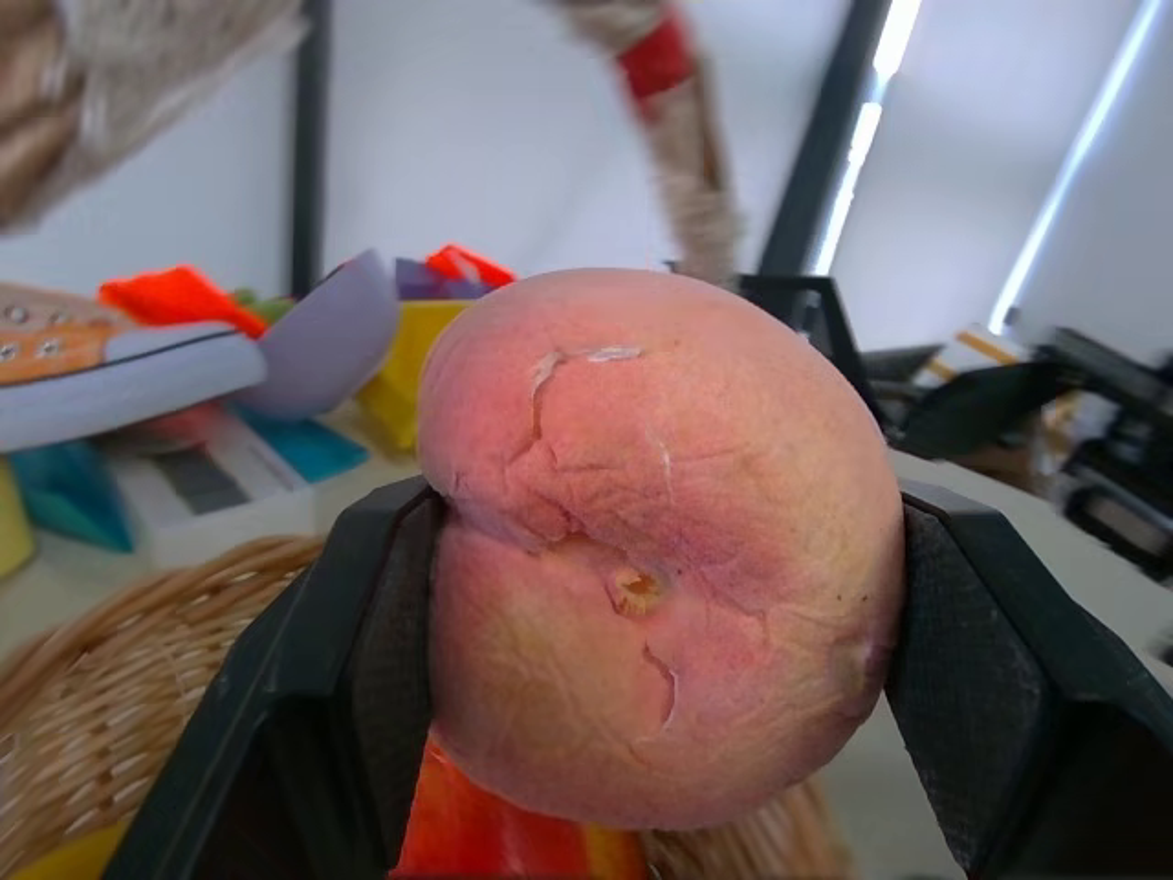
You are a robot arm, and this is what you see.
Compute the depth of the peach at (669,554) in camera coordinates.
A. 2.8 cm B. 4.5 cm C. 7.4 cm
C.
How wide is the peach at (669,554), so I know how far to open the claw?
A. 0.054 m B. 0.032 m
A.
